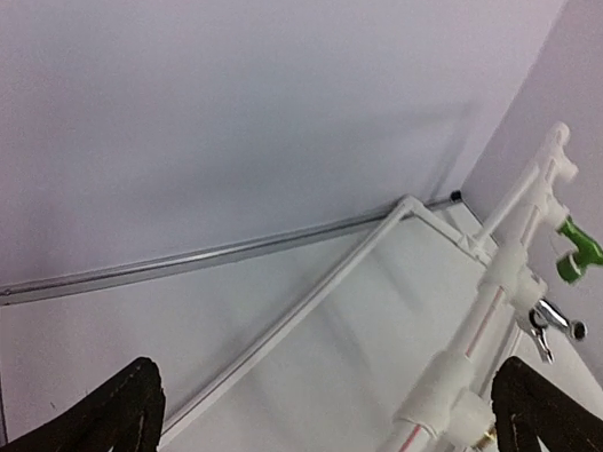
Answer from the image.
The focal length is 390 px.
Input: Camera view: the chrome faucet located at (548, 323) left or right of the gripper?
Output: From what I can see, right.
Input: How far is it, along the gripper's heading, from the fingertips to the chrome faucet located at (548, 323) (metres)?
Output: 0.173 metres along the approach axis.
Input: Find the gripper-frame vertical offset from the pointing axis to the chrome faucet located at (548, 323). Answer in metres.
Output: It's 0.174 metres down in the gripper's frame.
